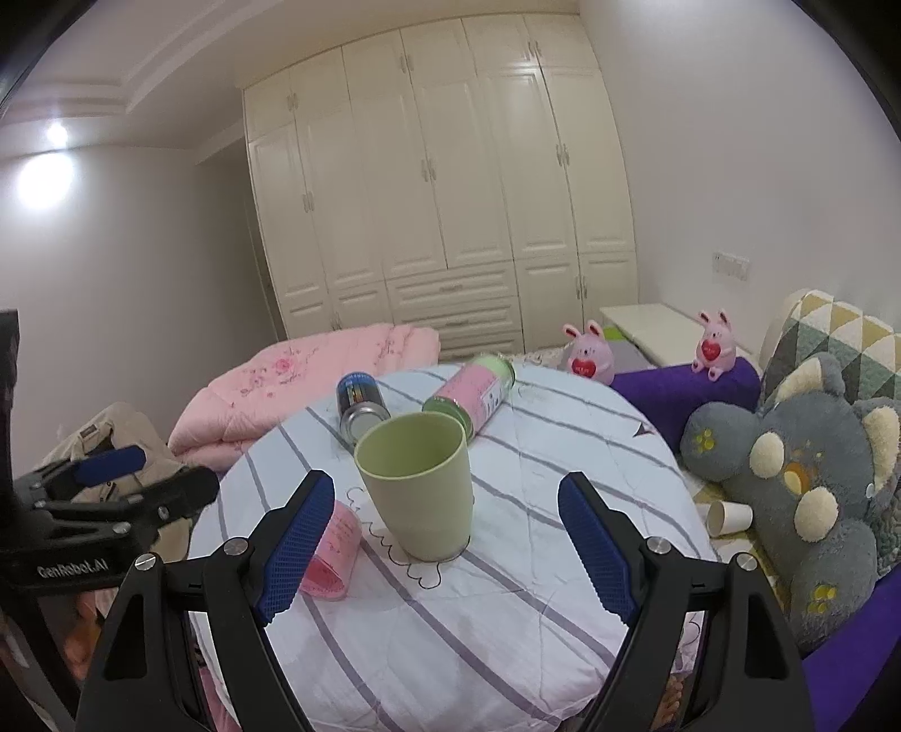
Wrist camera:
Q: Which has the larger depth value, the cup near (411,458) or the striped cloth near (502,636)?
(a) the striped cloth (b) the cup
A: b
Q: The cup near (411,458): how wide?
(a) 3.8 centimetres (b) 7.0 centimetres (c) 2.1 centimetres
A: b
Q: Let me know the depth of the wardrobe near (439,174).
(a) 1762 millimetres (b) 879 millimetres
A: a
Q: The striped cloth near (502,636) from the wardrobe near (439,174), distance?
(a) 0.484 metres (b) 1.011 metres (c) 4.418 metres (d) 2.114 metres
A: d
